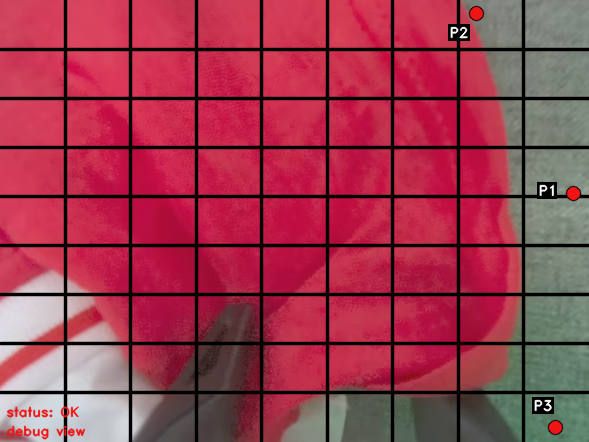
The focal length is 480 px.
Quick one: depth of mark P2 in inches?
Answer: 3.6 inches
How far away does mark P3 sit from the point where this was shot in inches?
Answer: 3.3 inches
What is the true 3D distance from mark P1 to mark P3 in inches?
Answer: 1.7 inches
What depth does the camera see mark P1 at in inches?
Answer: 3.3 inches
